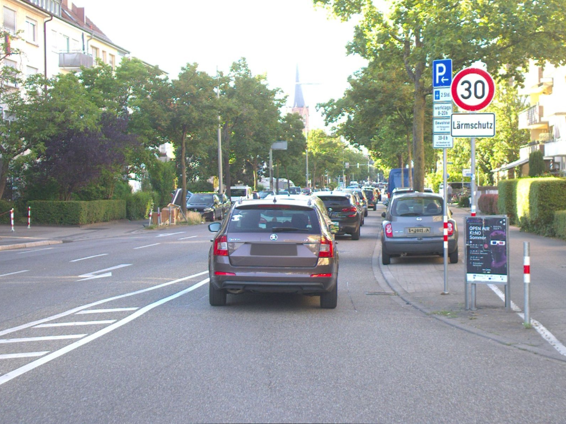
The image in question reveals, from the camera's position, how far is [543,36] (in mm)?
27697

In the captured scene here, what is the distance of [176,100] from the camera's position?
61677 millimetres

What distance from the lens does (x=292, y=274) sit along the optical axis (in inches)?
595

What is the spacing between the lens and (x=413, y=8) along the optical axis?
3123cm

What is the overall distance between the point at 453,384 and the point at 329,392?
121 centimetres

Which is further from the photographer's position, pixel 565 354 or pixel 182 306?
pixel 182 306

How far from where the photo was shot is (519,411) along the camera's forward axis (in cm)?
897

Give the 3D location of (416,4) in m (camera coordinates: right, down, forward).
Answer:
(3.44, -5.29, 31.12)

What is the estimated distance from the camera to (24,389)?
31.3ft

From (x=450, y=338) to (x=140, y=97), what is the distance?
166 feet

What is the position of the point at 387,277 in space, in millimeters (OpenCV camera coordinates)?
(1982, 1233, 22906)

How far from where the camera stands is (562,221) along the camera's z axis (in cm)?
3627

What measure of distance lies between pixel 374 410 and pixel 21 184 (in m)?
52.1

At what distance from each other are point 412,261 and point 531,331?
12942mm

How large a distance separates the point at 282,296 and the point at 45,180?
48246mm

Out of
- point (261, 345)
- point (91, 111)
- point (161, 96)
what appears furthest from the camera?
point (161, 96)

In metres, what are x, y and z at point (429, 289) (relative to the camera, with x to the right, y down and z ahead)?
(2.42, 1.26, 19.99)

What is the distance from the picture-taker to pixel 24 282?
69.6 feet

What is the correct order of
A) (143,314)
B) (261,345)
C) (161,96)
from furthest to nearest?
(161,96) → (143,314) → (261,345)

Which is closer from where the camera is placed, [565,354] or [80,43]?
[565,354]

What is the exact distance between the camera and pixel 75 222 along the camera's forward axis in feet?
174

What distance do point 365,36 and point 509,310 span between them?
17560mm

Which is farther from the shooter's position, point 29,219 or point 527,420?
point 29,219
